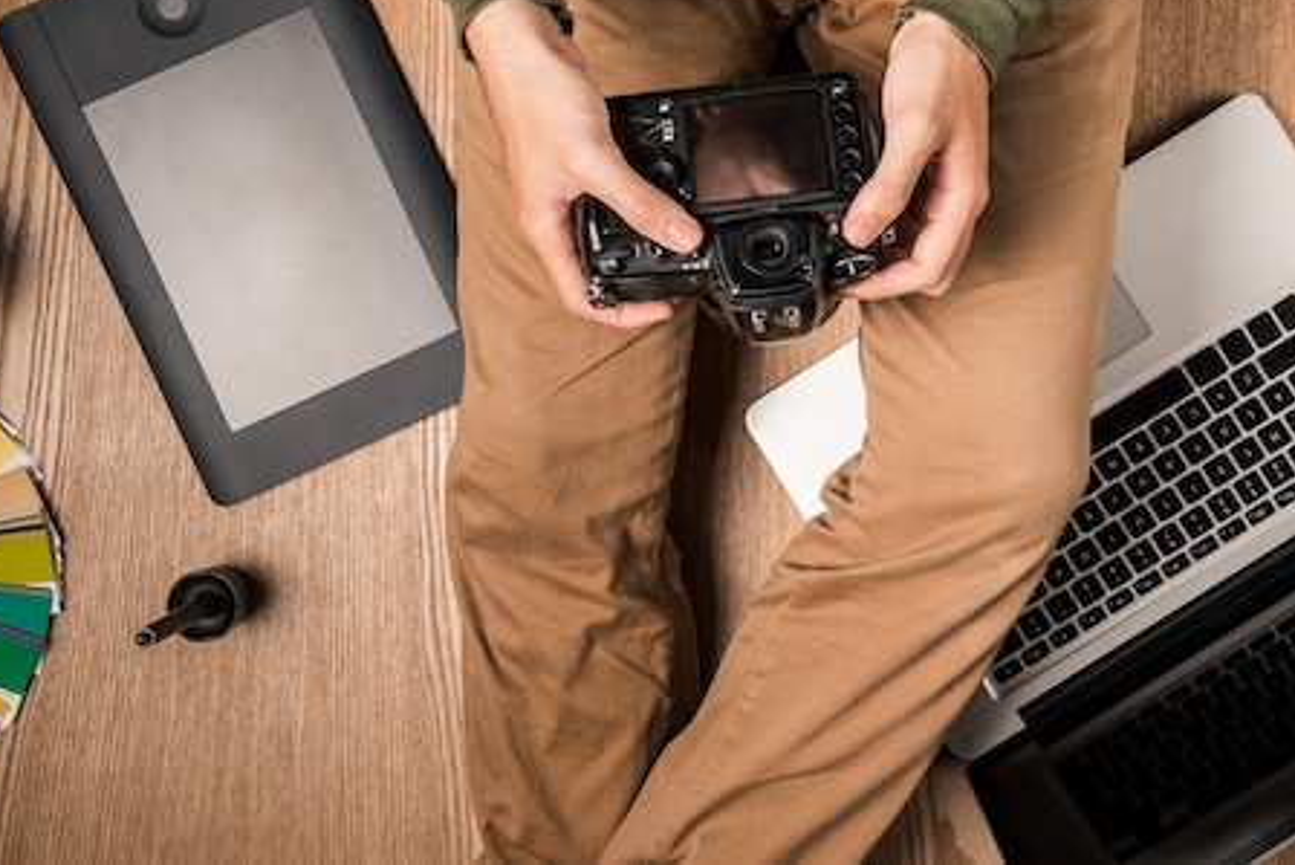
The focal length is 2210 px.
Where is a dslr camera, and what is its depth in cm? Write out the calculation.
Pixel: (741, 201)
Edges: (588, 282), (874, 131)
Apparent span = sqrt((874 - 588)^2 + (282 - 131)^2) = 323 px
Actual span ≈ 15.5 cm
Distance from the camera = focal length * actual span / apparent span = 2210 * 15.5 / 323 = 106.1 cm
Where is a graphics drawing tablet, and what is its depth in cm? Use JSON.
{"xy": [252, 189], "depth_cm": 132.7}
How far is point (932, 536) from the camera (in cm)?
120.3
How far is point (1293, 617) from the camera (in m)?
1.238
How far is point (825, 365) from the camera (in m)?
1.325
